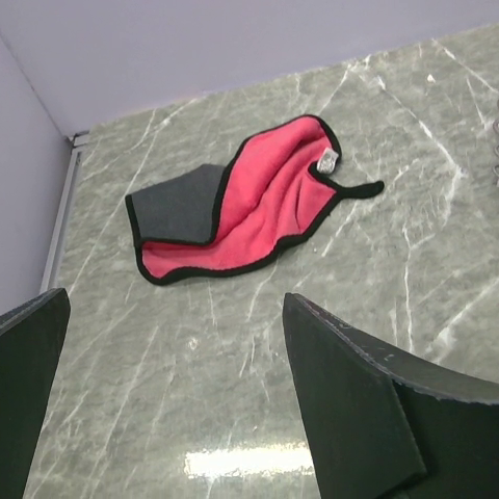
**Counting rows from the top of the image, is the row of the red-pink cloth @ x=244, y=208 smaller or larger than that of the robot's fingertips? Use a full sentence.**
The row number is smaller for the red-pink cloth @ x=244, y=208.

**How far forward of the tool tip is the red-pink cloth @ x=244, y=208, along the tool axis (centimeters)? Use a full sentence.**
The red-pink cloth @ x=244, y=208 lies ahead of the gripper tips, along the gripper axis, by 25.6 cm.

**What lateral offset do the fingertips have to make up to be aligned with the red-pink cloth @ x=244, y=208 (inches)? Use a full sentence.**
Centering the tool tip on the red-pink cloth @ x=244, y=208 calls for a sideways translation of 2.5 in to the right.

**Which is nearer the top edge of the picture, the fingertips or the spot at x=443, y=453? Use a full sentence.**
The fingertips are closer to the top edge than the spot at x=443, y=453.

